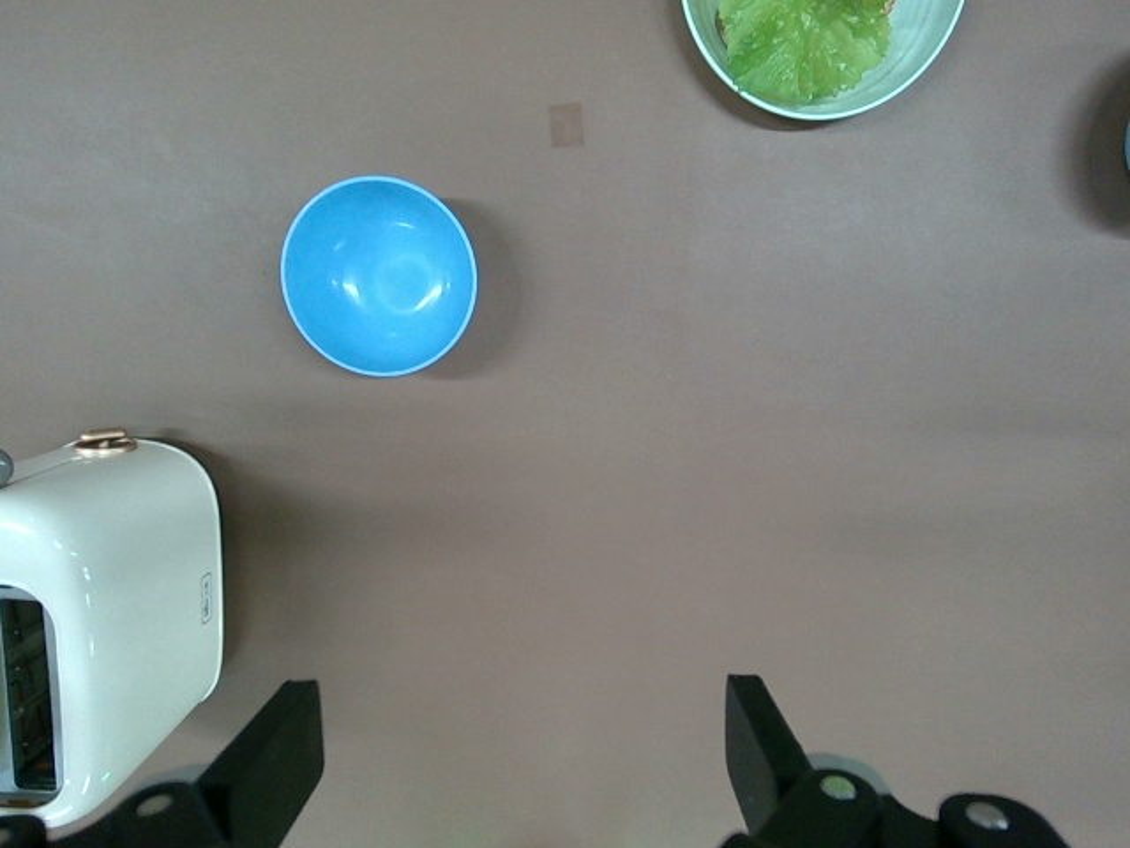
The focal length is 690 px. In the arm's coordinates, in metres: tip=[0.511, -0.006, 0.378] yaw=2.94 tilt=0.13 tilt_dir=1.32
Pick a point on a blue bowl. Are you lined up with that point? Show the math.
Blue bowl: pixel (378, 257)
Where the gripper would land: (560, 402)
Gap right in the picture ≈ -0.134 m
Gap up in the picture ≈ 0.115 m
Picture right, in the arm's axes = (cos(yaw), sin(yaw)) = (cos(2.94), sin(2.94)) = (-0.980, 0.200)
Picture up, in the arm's axes = (-sin(yaw), cos(yaw)) = (-0.200, -0.980)
Move = gap right · picture right + gap up · picture up = -0.134 · (-0.980, 0.200) + 0.115 · (-0.200, -0.980) = (0.108, -0.140) m
New position = tip + move = (0.511, -0.006) + (0.108, -0.140) = (0.619, -0.146) m
Length of the move = √(0.108² + (-0.140)²) = 0.177 m
Lined up (within 0.02 m)? 0.177 ≥ 0.02, so no
